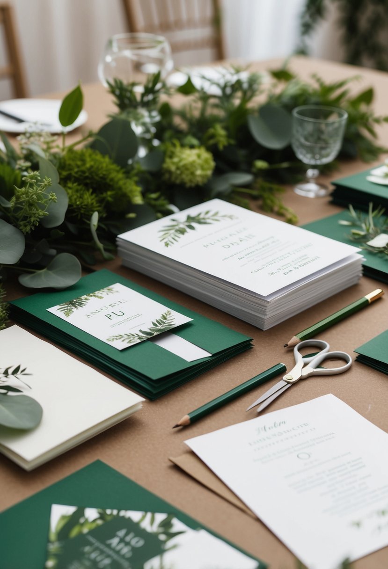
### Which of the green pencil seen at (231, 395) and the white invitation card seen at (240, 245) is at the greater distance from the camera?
white invitation card

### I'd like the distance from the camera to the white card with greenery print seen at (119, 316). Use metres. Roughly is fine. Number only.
0.76

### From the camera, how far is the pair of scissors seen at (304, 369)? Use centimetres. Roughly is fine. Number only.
73

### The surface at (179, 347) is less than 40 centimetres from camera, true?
Nope.

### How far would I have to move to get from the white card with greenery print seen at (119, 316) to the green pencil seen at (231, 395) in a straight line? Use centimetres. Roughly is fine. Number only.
13

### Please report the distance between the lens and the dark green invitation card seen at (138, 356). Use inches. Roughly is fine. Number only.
28

